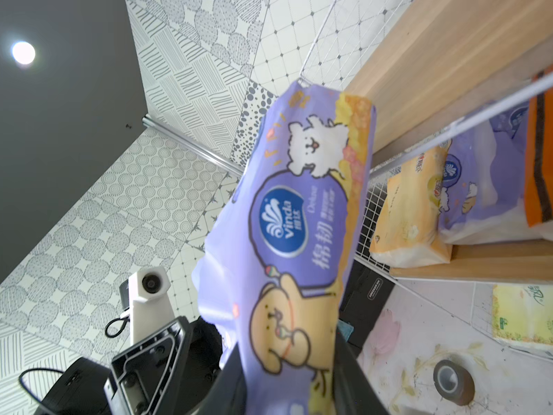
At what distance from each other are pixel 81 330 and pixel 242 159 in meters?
0.674

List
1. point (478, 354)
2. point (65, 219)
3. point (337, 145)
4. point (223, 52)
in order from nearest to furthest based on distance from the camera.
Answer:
point (337, 145), point (478, 354), point (223, 52), point (65, 219)

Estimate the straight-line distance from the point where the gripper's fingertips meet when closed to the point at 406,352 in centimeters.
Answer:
58.0

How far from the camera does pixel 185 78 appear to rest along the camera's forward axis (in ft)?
2.268

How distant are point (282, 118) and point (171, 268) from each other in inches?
31.31

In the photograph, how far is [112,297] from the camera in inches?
27.61

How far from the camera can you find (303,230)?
7.2 centimetres

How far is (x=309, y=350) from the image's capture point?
0.064 m

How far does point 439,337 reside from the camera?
18.48 inches

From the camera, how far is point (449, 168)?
0.818 ft

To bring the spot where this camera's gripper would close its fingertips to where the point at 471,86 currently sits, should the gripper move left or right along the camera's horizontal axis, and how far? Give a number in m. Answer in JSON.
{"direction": "right", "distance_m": 0.065}

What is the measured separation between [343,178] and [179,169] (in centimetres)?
91.4

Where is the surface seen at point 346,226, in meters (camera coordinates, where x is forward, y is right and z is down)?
(0.075, 0.023, 0.006)

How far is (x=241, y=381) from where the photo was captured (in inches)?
2.63

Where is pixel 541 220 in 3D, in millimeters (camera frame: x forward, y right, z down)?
(130, 157, 7)

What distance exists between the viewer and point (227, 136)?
2.732 ft

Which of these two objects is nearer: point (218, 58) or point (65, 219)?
point (218, 58)

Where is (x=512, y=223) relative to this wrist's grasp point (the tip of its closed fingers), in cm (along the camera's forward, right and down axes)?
(7.3, 17.6, -3.8)

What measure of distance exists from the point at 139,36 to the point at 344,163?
79.9 cm

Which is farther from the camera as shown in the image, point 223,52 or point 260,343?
point 223,52

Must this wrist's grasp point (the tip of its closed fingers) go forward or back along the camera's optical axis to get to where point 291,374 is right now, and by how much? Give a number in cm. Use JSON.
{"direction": "back", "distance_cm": 3.3}

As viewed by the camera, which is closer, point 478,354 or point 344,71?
point 478,354

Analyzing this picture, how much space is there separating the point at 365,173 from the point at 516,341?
0.426m

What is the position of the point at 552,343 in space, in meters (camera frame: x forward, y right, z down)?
(0.278, 0.348, 0.160)

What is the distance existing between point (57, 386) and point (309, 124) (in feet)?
1.084

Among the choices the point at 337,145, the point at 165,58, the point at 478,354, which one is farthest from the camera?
the point at 165,58

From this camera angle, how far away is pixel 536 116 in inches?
5.96
